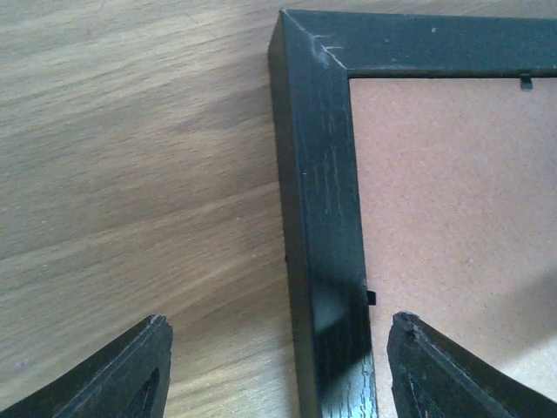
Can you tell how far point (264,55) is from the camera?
12.1 cm.
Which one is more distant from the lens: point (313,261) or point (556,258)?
Point (556,258).
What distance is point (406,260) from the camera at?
10.9 cm.
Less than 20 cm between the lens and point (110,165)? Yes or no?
Yes.
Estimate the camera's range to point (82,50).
10.9 cm.
